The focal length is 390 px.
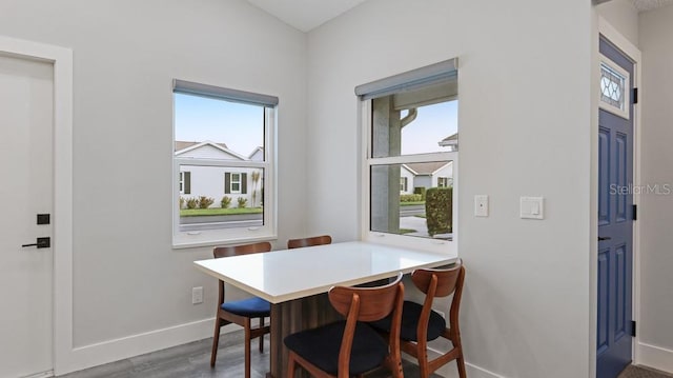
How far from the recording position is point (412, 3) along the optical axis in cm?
283

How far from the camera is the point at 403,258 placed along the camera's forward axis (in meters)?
2.48

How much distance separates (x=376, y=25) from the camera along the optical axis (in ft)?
10.2

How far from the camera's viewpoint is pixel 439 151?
2.75 metres

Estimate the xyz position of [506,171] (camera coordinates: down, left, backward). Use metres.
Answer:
(-0.11, -1.00, -2.28)

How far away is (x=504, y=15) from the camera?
7.54 feet

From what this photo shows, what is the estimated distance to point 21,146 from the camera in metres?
2.52

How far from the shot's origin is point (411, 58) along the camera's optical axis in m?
2.82

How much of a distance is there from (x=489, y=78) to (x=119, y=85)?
2.54 meters

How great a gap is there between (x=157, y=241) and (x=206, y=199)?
1.75ft

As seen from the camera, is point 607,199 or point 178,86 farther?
point 178,86

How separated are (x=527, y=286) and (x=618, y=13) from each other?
183cm

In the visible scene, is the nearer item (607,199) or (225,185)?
(607,199)

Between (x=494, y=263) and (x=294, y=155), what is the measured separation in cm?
211

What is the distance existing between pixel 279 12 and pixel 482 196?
96.2 inches

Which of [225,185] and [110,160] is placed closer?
[110,160]

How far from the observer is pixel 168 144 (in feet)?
9.93

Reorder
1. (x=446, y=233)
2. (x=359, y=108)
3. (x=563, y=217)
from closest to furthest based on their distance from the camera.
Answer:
(x=563, y=217) < (x=446, y=233) < (x=359, y=108)

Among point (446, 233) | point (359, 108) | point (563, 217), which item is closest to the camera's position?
point (563, 217)

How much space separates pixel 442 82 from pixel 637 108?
1412 mm

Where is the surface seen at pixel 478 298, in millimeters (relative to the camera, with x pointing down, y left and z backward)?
(678, -883, -2396)

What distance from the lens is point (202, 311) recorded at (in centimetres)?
319

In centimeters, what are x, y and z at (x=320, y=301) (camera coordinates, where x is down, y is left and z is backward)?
(65, 9, -225)
